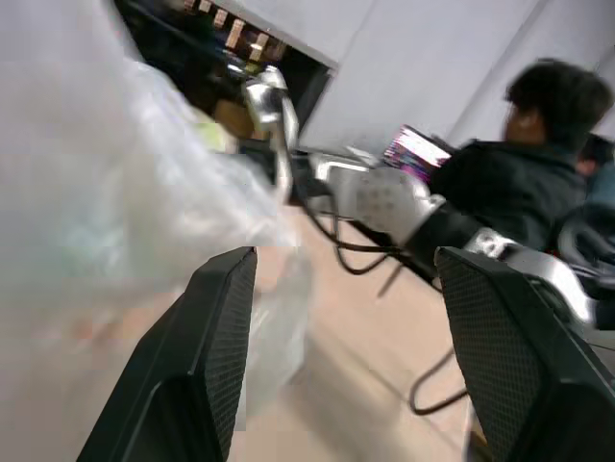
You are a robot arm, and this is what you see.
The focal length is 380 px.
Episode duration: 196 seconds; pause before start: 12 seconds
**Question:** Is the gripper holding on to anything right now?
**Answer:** The black jaws are wide open and don't appear to be gripping anything, though a cloudy plastic bag is right beside the left one.

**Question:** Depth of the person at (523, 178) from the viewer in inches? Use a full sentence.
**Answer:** The range from the camera to the person at (523, 178) is 34.0 inches.

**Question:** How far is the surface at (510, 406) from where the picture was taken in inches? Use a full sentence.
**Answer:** In this image, the depth of the surface at (510, 406) is roughly 2.6 inches.

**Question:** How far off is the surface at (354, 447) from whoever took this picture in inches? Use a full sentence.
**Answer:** Measured from the camera, the surface at (354, 447) is 12.0 inches away.

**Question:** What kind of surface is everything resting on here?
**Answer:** It looks like a pale, beige tabletop in an indoor room with light walls or panels behind it.

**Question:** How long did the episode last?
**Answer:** 196 seconds

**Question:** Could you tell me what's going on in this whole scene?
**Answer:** Two open black gripper jaws reach over a pale surface, with a blurry translucent plastic bag filling the left side. Behind them is a silver and black robot arm with dangling cables. In the background, a dark-haired person in dark clothing sits near a lit screen.

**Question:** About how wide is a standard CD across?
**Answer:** A standard CD is about 12 centimetres in diameter.

